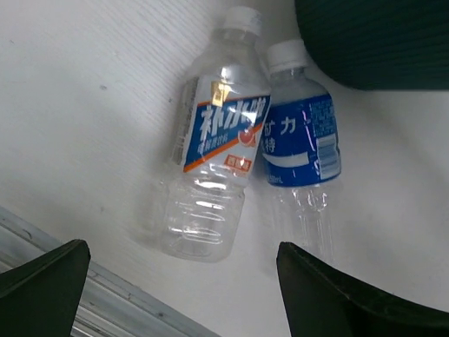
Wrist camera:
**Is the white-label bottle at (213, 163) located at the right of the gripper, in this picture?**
yes

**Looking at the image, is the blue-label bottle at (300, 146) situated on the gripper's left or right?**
Right for the blue-label bottle at (300, 146).

